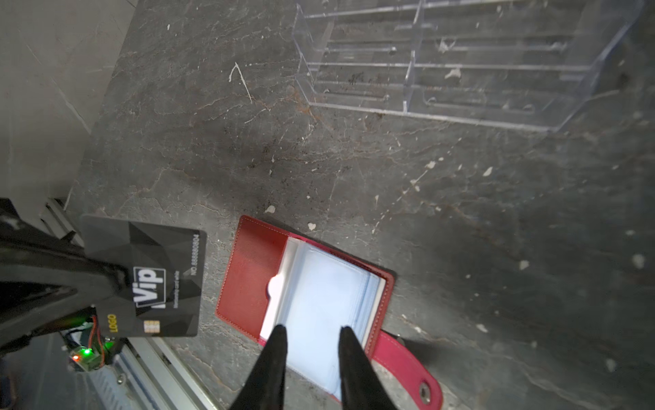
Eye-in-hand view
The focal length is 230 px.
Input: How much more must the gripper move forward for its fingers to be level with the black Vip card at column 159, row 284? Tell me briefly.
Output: Roughly 3.7 cm ahead of the tips.
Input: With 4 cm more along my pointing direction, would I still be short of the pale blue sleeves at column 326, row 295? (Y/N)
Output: Y
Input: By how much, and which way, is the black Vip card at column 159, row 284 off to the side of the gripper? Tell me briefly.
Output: Around 8.6 cm to the left.
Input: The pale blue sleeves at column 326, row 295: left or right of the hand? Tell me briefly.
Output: Hmm, right.
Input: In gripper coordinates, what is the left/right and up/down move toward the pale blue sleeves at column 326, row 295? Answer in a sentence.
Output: Shift 1.2 cm to the right and 6.4 cm down.
